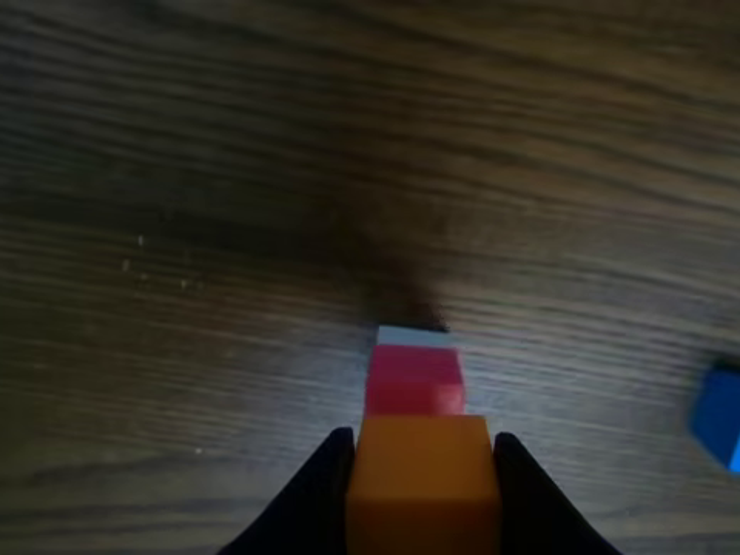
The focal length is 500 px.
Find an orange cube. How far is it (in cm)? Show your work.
Position in the image: (423, 494)
Edges: (350, 485), (497, 485)
Size in pixels = 497 − 350 = 147 px
Actual size ≈ 2.4 cm
Distance = focal length × actual size ÷ size in pixels = 500 × 2.4 ÷ 147 = 8.2 cm
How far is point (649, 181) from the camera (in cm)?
16.9
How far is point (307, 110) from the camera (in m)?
0.163
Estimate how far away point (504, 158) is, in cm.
16.7
